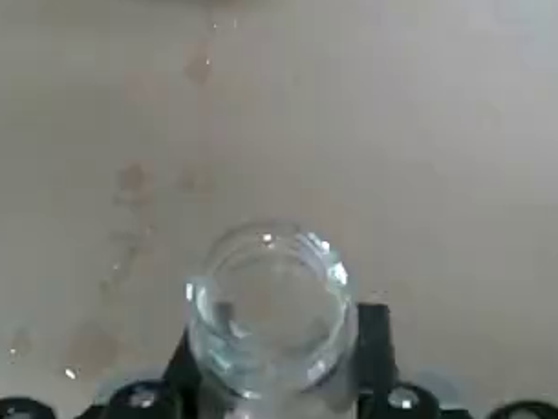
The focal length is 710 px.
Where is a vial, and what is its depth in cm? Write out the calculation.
Pixel: (269, 300)
Edges: (271, 222), (271, 397)
Size in pixels = 397 − 222 = 175 px
Real size ≈ 3.2 cm
Depth = focal length × real size / size in pixels = 710 × 3.2 / 175 = 13.0 cm
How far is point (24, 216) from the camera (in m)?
0.292
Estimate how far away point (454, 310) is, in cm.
27.1
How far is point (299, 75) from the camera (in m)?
0.314
